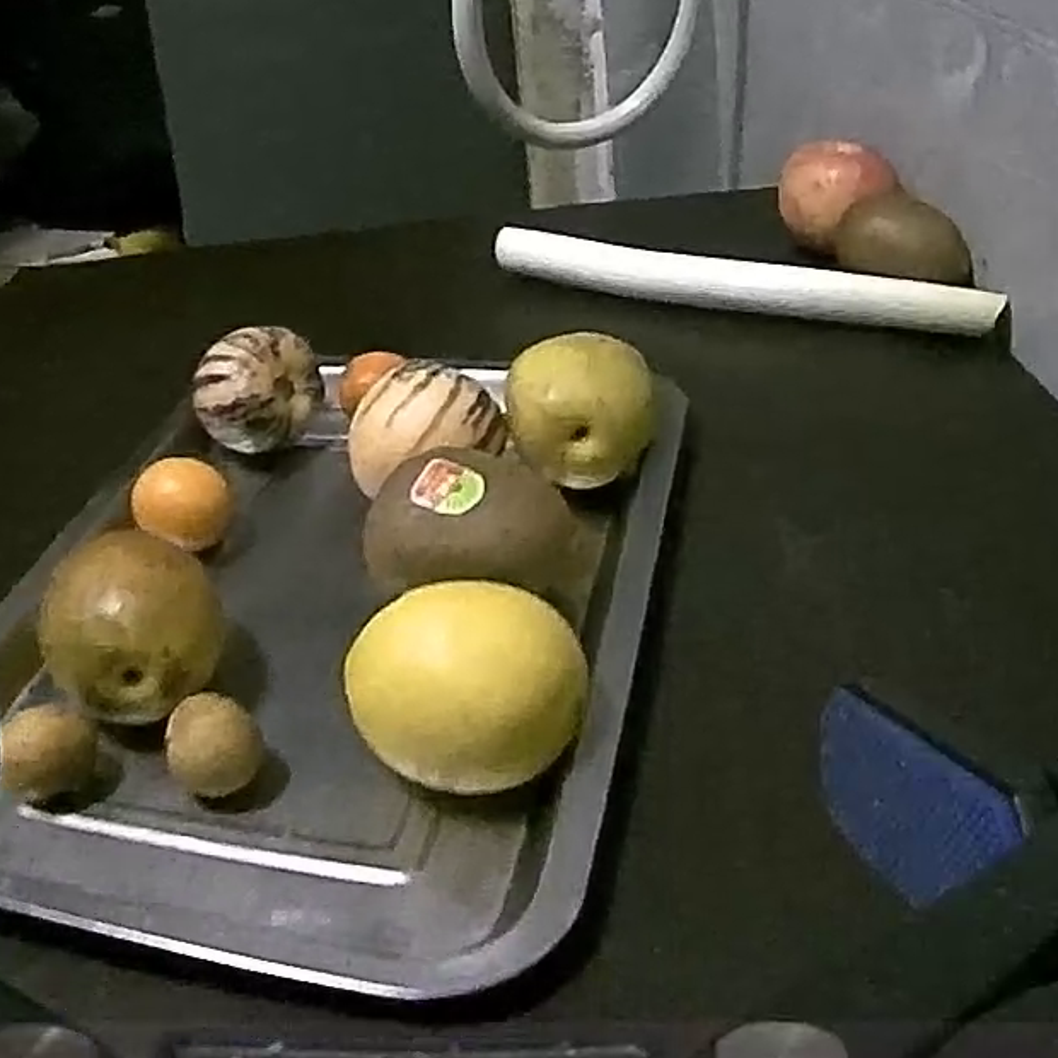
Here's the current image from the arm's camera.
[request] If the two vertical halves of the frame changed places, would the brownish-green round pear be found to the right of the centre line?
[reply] yes
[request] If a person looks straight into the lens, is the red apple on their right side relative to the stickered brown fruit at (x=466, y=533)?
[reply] no
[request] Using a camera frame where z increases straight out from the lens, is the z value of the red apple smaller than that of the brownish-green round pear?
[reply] no
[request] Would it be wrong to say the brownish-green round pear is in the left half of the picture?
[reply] no
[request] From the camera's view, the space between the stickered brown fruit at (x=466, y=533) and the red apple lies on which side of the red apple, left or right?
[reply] left
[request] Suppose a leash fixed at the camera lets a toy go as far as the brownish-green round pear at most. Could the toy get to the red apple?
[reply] no
